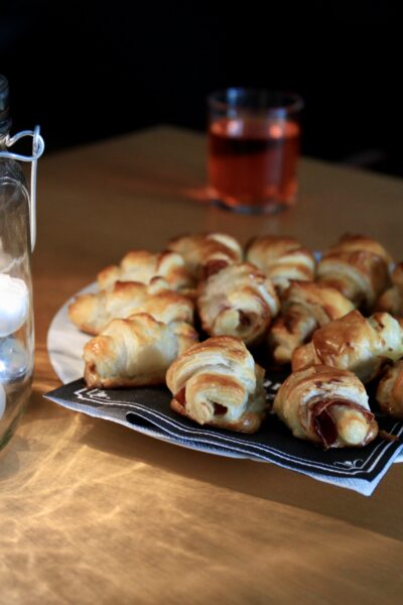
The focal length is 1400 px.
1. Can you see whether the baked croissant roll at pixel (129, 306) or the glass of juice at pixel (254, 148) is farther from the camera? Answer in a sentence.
The glass of juice is deeper.
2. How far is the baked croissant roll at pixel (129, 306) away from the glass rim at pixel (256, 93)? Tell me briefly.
35.2 centimeters
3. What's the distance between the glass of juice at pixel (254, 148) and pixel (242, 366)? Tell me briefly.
Somewhere around 36.3 centimeters.
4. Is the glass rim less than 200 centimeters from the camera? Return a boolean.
True
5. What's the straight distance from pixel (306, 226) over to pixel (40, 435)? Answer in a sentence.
I get 36.7 centimeters.
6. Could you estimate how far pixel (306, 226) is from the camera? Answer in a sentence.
The camera is 103.4 centimeters from pixel (306, 226).
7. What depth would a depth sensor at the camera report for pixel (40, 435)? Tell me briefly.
73.0 centimeters, roughly.
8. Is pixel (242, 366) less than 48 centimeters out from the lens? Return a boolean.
False
